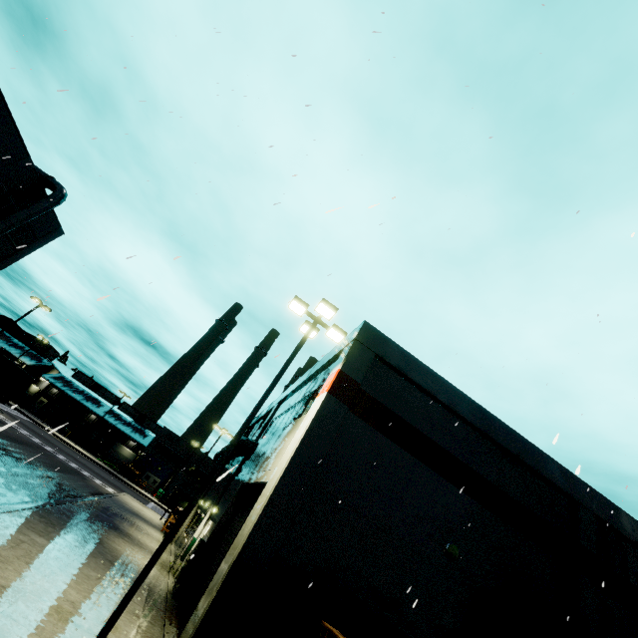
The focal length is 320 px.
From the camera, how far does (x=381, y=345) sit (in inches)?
489

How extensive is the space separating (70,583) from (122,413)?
72.0m

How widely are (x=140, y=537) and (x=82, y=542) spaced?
8.16m

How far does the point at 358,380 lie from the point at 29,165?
1209 inches

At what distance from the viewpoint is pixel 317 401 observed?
36.0 ft

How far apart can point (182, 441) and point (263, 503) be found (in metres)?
62.8

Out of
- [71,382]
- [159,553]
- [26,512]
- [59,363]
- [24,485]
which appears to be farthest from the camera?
[59,363]

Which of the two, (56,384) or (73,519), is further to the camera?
(56,384)

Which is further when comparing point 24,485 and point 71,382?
point 71,382

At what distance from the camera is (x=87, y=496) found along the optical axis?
19172 mm

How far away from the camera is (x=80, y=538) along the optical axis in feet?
38.2

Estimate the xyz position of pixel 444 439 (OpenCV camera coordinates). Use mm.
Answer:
(4679, 4492, 11930)

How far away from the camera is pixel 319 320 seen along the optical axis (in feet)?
39.9

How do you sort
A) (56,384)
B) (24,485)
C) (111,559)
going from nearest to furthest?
(111,559) → (24,485) → (56,384)

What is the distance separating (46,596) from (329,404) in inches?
312

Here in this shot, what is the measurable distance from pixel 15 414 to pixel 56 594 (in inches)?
1859

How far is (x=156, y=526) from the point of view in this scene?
25391mm

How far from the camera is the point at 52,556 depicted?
886 cm

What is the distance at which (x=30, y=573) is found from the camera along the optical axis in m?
7.34

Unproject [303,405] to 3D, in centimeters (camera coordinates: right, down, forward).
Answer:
(-72, 400, 1480)

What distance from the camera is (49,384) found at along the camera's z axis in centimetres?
6500

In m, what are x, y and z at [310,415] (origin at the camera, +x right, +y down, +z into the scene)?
(-0.28, 3.18, 10.55)

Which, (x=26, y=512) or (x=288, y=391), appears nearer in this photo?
(x=26, y=512)
